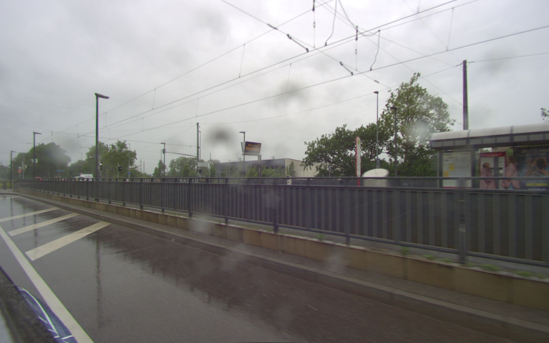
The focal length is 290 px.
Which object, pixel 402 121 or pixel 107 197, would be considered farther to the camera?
pixel 402 121

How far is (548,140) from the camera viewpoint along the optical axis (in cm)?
1128

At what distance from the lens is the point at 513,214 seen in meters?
2.95

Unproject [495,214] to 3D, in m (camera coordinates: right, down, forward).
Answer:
(2.40, 0.46, 3.04)

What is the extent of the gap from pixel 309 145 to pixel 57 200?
28175mm

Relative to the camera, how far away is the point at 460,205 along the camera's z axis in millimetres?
3216

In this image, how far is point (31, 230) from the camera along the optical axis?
8029 mm

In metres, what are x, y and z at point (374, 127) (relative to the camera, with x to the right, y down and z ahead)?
(11.91, -4.85, 32.71)

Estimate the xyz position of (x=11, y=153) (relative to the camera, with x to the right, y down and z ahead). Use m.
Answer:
(-31.94, -2.08, 35.20)

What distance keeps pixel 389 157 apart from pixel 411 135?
8640mm

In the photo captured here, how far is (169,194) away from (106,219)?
11.0 ft

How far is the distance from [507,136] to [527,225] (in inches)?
405

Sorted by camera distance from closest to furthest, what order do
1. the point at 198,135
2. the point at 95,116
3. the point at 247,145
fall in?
the point at 95,116 < the point at 247,145 < the point at 198,135

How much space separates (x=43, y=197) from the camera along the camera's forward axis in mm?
18730

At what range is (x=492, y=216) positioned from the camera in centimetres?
303

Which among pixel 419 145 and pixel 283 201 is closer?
pixel 283 201

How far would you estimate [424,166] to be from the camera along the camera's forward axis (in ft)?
87.5

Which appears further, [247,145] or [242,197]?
[247,145]

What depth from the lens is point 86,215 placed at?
10.7m

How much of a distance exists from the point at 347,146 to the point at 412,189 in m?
19.6

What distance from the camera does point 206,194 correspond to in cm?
656

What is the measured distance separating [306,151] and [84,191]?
25517 mm

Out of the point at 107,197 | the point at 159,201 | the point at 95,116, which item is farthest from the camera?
the point at 95,116
